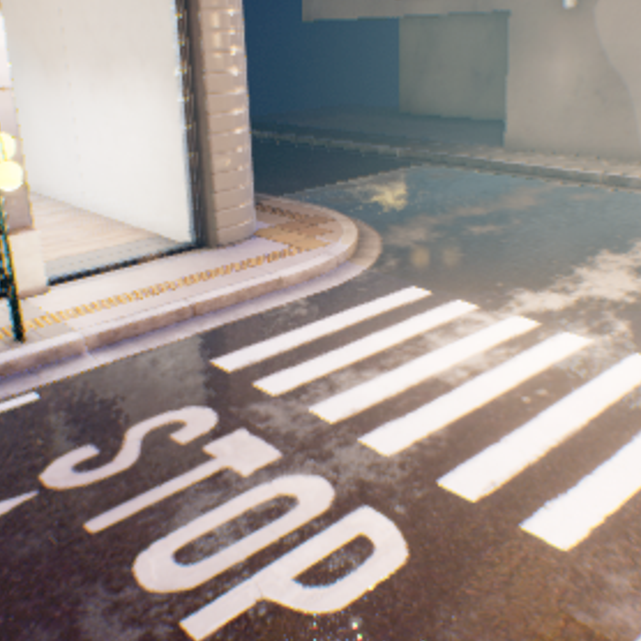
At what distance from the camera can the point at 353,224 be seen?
469 inches

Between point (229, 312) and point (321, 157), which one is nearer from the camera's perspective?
point (229, 312)

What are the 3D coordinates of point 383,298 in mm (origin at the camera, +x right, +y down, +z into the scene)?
(783, -319, 9318)

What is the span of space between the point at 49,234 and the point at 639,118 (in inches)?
485

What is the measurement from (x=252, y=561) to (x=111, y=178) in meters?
9.26

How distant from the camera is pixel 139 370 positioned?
7.61 metres

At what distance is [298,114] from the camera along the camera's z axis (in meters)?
27.4

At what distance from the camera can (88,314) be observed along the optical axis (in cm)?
853

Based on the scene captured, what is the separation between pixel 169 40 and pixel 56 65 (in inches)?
161

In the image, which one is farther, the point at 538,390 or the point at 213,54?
the point at 213,54

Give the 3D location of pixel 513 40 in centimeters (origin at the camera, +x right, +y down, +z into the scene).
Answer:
(462, -682, 1737)

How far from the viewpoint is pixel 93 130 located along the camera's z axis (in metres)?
12.7

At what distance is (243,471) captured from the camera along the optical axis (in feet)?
19.3

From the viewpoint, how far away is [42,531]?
526cm

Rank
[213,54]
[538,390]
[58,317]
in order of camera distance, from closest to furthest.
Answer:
[538,390] < [58,317] < [213,54]

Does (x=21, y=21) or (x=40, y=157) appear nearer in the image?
(x=21, y=21)

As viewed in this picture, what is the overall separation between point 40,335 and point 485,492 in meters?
5.03

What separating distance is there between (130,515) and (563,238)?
8.45 meters

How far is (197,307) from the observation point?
8821 millimetres

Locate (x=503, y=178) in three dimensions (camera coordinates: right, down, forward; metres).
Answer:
(3.97, -3.16, 15.96)

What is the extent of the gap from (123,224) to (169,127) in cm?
239

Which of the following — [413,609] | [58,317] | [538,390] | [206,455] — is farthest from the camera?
[58,317]

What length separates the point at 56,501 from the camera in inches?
219
